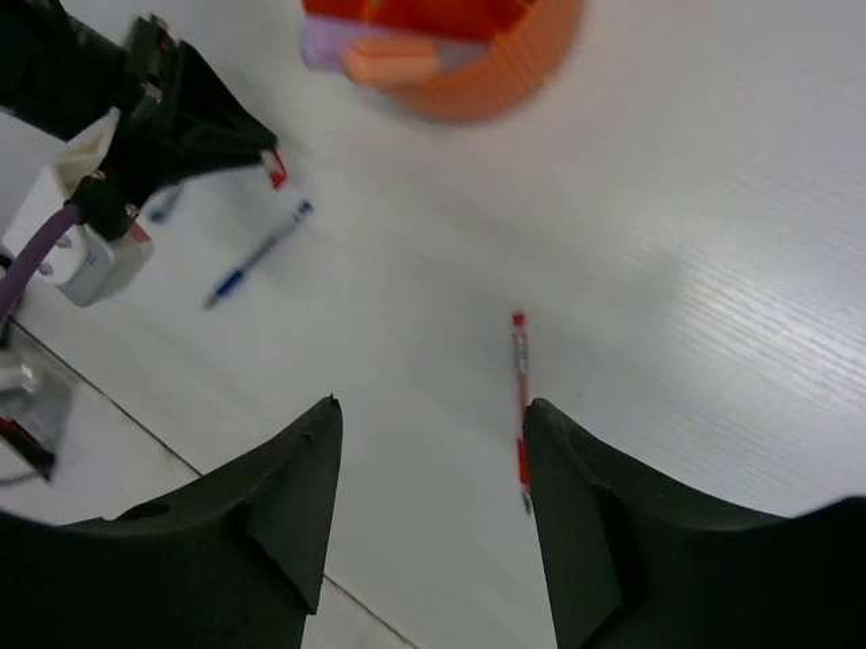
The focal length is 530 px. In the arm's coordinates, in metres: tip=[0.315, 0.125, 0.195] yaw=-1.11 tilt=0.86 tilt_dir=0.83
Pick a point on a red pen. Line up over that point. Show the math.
Red pen: pixel (518, 318)
Spot straight below the gripper: (561, 342)
Gap right in the picture ≈ -0.028 m
Gap up in the picture ≈ 0.016 m
Picture right, in the arm's axes = (cos(yaw), sin(yaw)) = (cos(-1.11), sin(-1.11)) = (0.445, -0.896)
Picture up, in the arm's axes = (-sin(yaw), cos(yaw)) = (0.896, 0.445)
Move = gap right · picture right + gap up · picture up = -0.028 · (0.445, -0.896) + 0.016 · (0.896, 0.445) = (0.002, 0.032) m
Target = tip + move = (0.315, 0.125) + (0.002, 0.032) = (0.317, 0.157) m
Distance to move = √(0.002² + 0.032²) = 0.032 m
Lined up to begin with (within 0.02 m)? 0.032 ≥ 0.02, so no
